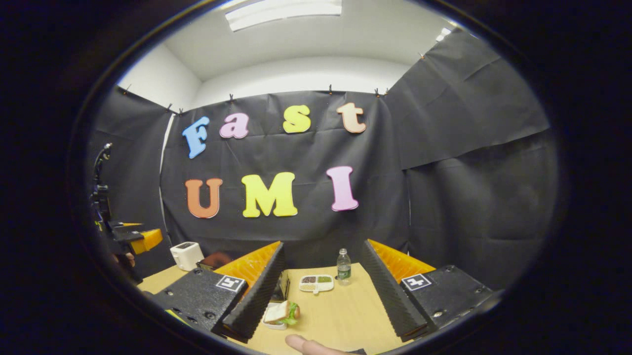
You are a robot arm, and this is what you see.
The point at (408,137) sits 88.4cm from the camera.
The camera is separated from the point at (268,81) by 109.0cm.
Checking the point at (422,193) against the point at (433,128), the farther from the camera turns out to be the point at (422,193).
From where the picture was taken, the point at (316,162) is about 100.1cm away.
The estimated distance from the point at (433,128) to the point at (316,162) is 74.9cm.
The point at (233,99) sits 96.4cm from the camera.
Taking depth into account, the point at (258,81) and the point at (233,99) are 33.9cm apart.
